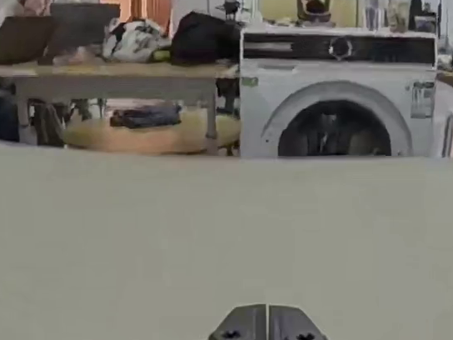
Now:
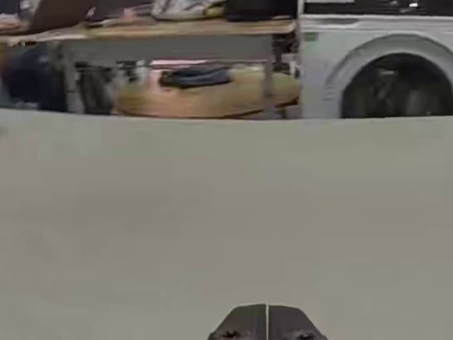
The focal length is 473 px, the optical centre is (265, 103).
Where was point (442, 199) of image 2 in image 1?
[351, 230]
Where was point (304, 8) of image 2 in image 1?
[244, 54]
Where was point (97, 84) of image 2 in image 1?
[52, 119]
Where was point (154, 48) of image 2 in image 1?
[103, 87]
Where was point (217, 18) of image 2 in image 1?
[163, 61]
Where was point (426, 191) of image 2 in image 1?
[337, 223]
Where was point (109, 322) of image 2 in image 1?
[25, 321]
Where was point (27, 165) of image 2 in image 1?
out of view
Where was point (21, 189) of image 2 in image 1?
out of view
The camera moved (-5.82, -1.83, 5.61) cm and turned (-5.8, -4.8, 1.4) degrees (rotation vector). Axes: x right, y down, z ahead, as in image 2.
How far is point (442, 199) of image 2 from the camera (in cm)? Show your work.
Same point in image 1: (351, 230)
Lens distortion: too large to triangulate
Depth ≈ 60.6 cm
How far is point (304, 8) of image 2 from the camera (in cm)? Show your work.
Same point in image 1: (244, 54)
Lens distortion: small
With the camera's turn undone = (244, 54) rotated by (5.8, 4.8, -1.4) degrees = (282, 5)
Disparity in x = 282 − 304 = -22 px
Pixels from centre = 282 − 265 = 17 px
Depth = (focal length × move right − pixels from centre × move ahead) ÷ disparity = (473 × (-5.82) − 17 × 5.61) ÷ (-22) = (-2752.86 − 95.37) ÷ (-22) = -2848.23 ÷ (-22) = 129.5 cm
